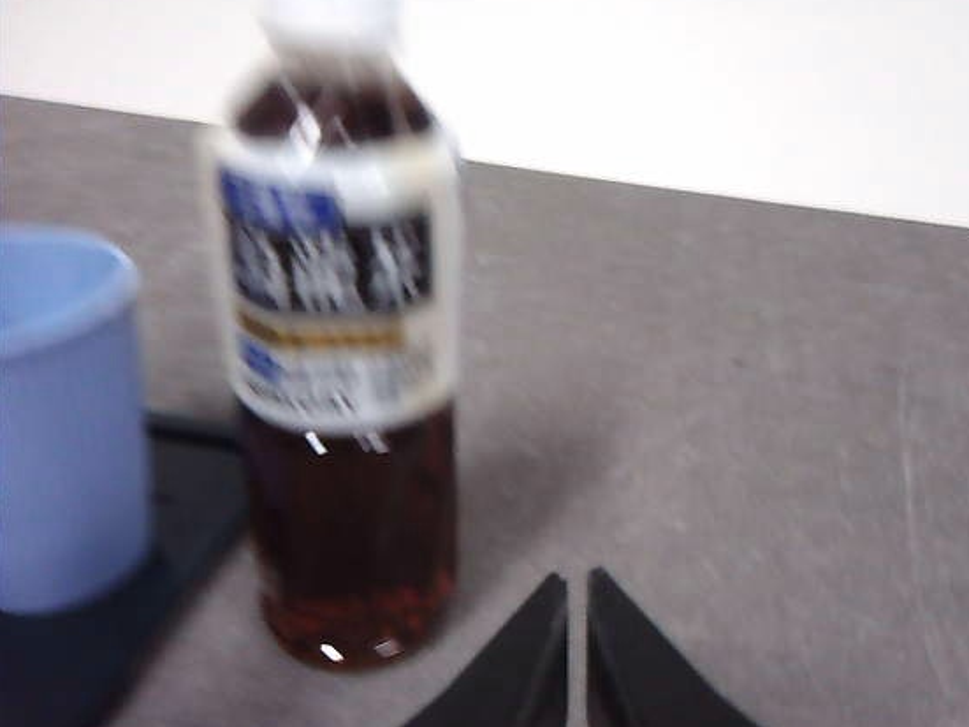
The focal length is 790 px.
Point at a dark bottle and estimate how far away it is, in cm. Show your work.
Position in the image: (343, 340)
Edge pixels: (224, 340), (460, 314)
Size in the image = sqrt((460 - 224)^2 + (340 - 314)^2) = 237 px
Physical size ≈ 6.0 cm
Depth = focal length * physical size / size in the image = 790 * 6.0 / 237 = 20.0 cm
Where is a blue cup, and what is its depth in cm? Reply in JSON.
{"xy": [58, 419], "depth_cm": 22.2}
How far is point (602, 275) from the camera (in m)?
0.539
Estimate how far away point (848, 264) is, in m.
0.605
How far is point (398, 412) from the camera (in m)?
0.210
